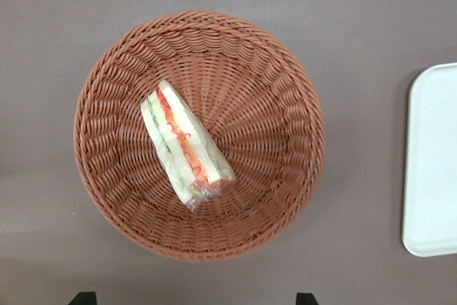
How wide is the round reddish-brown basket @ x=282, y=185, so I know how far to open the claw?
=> 11.4 inches
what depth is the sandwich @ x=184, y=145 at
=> 13.7 inches
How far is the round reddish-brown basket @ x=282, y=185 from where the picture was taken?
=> 17.3 inches
